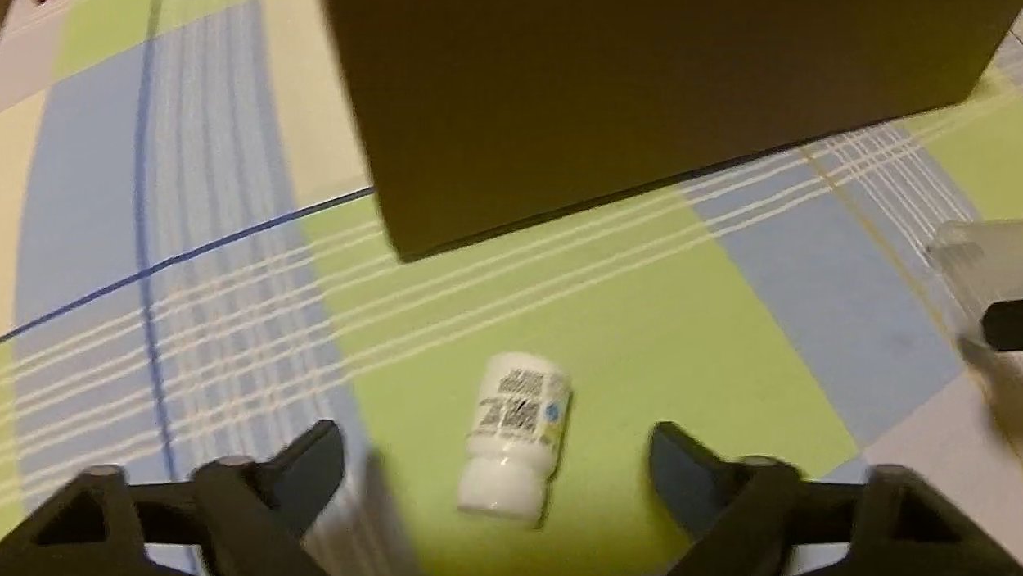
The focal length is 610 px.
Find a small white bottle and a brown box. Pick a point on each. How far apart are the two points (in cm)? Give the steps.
Small white bottle: at (520, 410), depth ≈ 16.7 cm
Brown box: at (530, 77), depth ≈ 16.4 cm
Offset across the image ≈ 9.3 cm
Depth offset = 16.7 - 16.4 = 0.3 cm
Straight-line distance = sqrt(offset across the image^2 + depth offset^2) = sqrt(9.3^2 + 0.3^2) = 9.3 cm
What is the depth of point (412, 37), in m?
0.140
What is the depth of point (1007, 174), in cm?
24.4
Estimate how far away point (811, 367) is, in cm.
19.7
